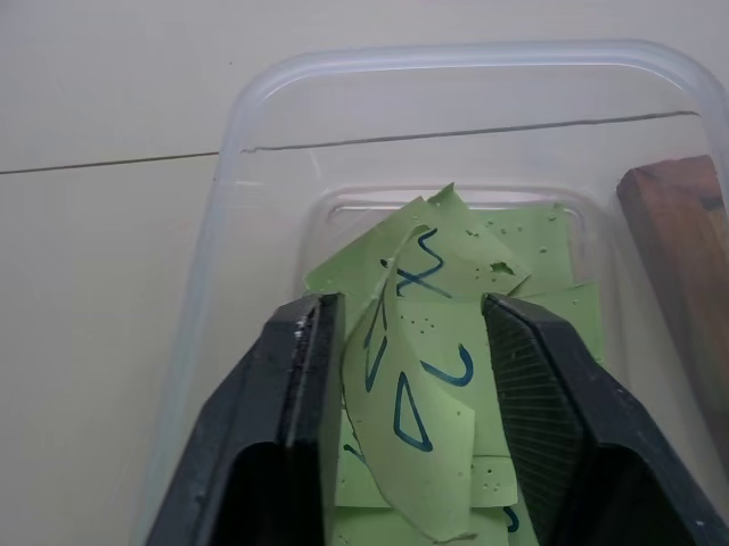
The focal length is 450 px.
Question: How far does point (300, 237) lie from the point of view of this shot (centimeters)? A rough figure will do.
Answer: Around 16 centimeters.

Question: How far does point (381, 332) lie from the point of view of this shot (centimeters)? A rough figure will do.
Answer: Around 12 centimeters.

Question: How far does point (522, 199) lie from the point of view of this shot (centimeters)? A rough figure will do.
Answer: Around 16 centimeters.

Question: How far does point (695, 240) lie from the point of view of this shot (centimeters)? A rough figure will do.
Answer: Around 14 centimeters.

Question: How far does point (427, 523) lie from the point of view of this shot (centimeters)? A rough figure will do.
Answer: Around 10 centimeters.

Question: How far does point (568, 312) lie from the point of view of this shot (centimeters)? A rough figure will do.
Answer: Around 14 centimeters.

